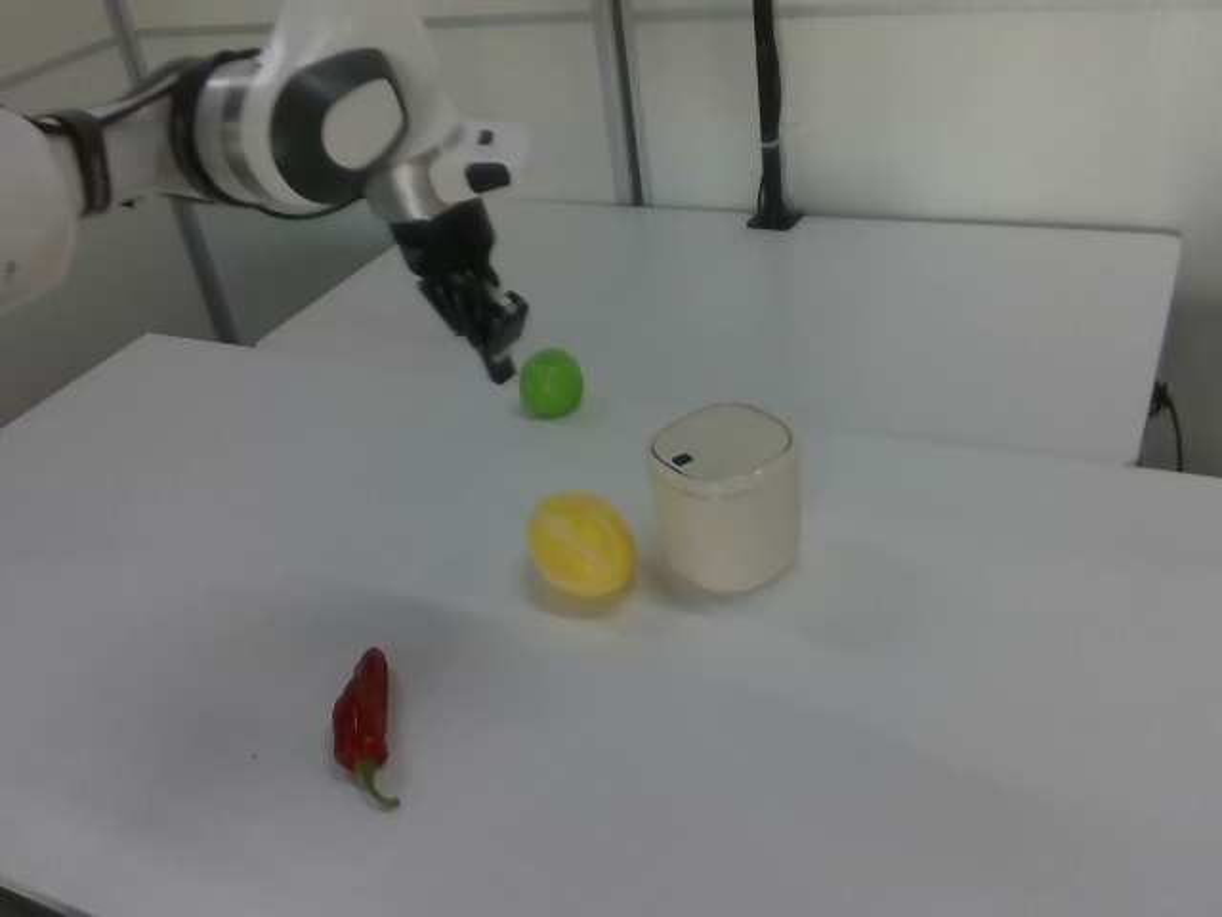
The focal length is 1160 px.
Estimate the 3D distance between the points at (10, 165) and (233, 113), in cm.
19.2
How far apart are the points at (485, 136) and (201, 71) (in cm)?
19.9
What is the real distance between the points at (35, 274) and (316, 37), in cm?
25.5
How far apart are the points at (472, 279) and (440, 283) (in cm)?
4.7
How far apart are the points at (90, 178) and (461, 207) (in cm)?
26.1
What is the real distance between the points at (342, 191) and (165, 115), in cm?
13.0
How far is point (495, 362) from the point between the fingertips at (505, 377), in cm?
2.6
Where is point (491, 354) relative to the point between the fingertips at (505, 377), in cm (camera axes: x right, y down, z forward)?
-0.9, -1.7, -2.8
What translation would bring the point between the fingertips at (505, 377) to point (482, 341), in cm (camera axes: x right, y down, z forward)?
-1.5, -2.7, -4.5
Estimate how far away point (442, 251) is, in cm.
87.7
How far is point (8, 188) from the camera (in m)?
0.563
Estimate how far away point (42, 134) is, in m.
0.600
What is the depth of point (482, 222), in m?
0.890
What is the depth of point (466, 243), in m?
0.882
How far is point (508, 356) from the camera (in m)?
0.979
